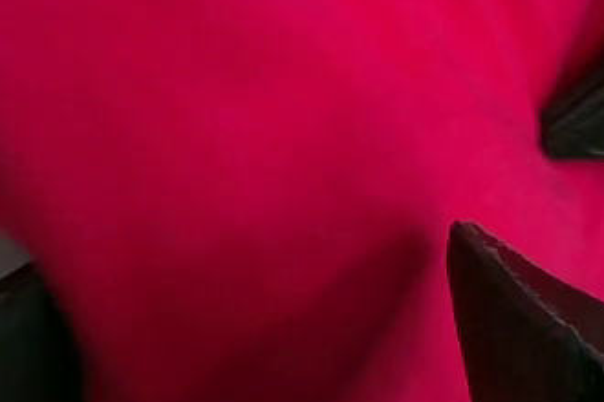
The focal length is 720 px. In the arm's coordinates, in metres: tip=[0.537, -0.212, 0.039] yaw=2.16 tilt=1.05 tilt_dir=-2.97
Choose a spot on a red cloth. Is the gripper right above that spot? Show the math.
Red cloth: at (224, 52)
Going straight down, the gripper lands at: (279, 231)
Gap right in the picture ≈ -0.015 m
Gap up in the picture ≈ 0.035 m
Picture right, in the arm's axes = (cos(yaw), sin(yaw)) = (cos(2.16), sin(2.16)) = (-0.556, 0.831)
Picture up, in the arm's axes = (-sin(yaw), cos(yaw)) = (-0.831, -0.556)
Move = gap right × picture right + gap up × picture up = -0.015 × (-0.556, 0.831) + 0.035 × (-0.831, -0.556) = (-0.021, -0.032) m
Goal = tip + move = (0.537, -0.212) + (-0.021, -0.032) = (0.516, -0.244) m
Length of the move = √((-0.021)² + (-0.032)²) = 0.038 m
Lined up (within 0.02 m)? 0.038 ≥ 0.02, so no
